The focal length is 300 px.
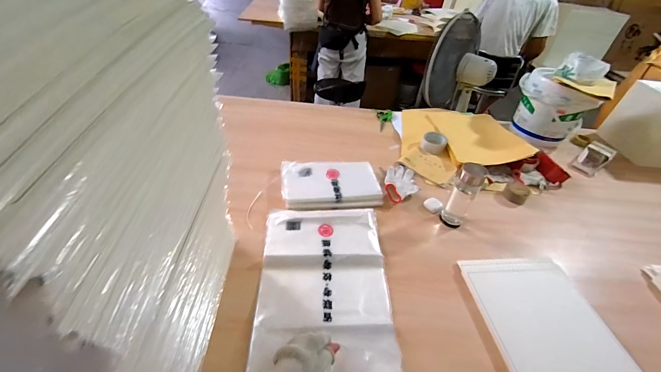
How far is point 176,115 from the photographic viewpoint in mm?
331

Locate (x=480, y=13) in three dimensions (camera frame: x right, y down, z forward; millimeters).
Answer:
(1059, -1217, 2102)

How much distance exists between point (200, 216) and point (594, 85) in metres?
1.382

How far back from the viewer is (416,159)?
107.9 cm

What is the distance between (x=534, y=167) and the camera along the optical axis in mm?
1051

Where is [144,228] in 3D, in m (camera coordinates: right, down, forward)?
(-0.173, 0.039, 0.276)

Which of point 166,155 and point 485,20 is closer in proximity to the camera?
point 166,155

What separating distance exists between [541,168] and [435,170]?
39.2 cm

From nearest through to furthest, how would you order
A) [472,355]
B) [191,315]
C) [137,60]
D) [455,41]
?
[137,60] → [191,315] → [472,355] → [455,41]

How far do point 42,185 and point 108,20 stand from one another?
11.9 cm

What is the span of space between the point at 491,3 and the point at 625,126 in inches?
50.89

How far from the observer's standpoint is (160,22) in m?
0.265

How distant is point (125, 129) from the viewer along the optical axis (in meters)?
0.230

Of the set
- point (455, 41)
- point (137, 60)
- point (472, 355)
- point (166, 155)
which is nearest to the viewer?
point (137, 60)

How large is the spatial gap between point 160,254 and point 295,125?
92.2cm

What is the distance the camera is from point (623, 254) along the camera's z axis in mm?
816

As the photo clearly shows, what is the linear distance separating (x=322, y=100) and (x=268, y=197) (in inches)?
74.03

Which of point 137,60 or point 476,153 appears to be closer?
point 137,60

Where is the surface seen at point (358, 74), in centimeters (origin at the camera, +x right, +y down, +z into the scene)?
(23.2, -92.5, 245.4)

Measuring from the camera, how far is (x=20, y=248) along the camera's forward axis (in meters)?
0.147

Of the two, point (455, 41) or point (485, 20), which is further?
point (485, 20)

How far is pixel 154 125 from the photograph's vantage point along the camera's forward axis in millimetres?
286

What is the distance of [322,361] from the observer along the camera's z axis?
488 mm
